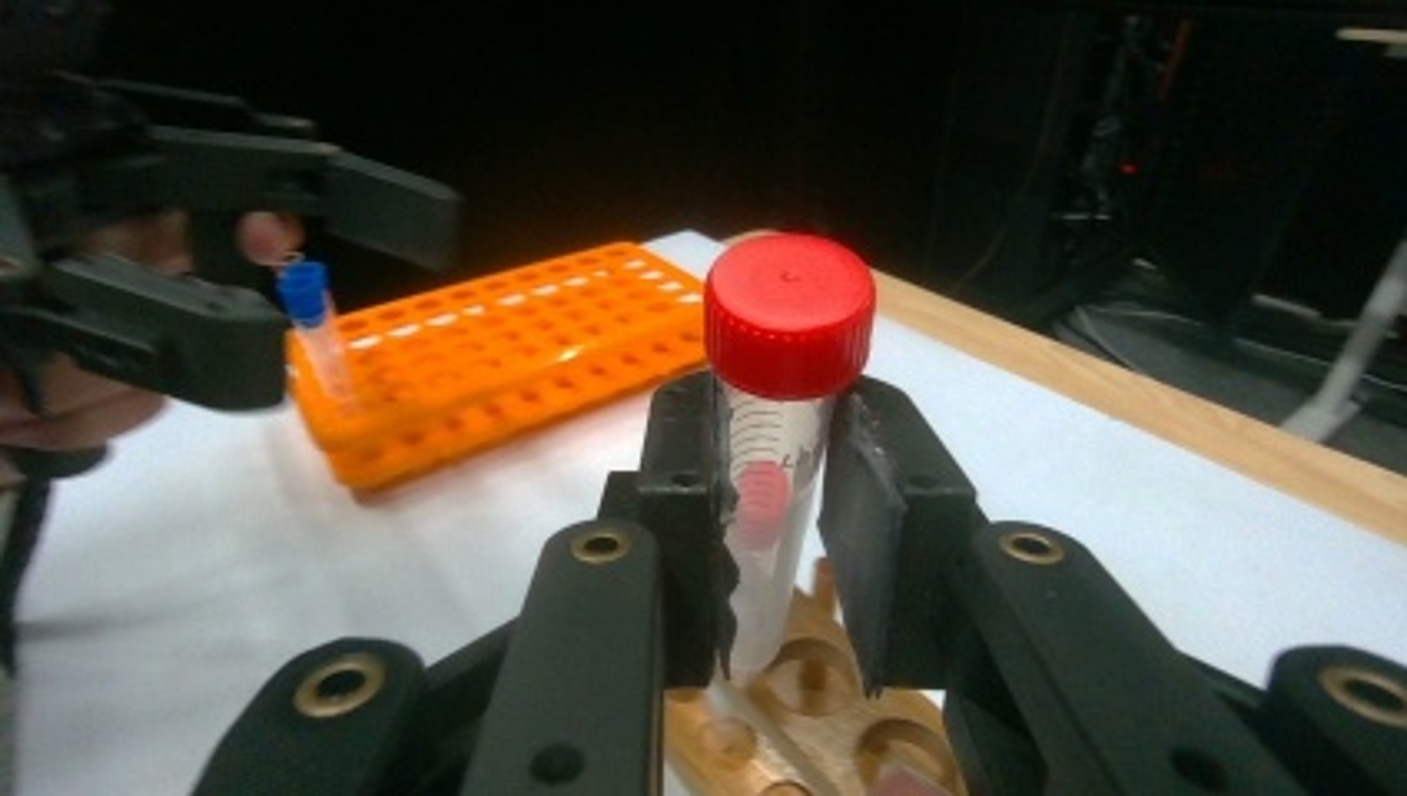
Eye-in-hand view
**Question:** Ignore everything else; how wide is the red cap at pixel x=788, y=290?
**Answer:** The red cap at pixel x=788, y=290 is roughly 1.7 cm across.

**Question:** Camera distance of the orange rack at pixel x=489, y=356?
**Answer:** The range from the camera to the orange rack at pixel x=489, y=356 is 39.1 cm.

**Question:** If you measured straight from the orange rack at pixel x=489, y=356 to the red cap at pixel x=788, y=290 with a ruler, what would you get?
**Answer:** The actual distance between the orange rack at pixel x=489, y=356 and the red cap at pixel x=788, y=290 is close to 34.4 cm.

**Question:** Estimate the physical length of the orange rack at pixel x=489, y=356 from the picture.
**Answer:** Tip to tip, the orange rack at pixel x=489, y=356 measures about 24.0 cm.

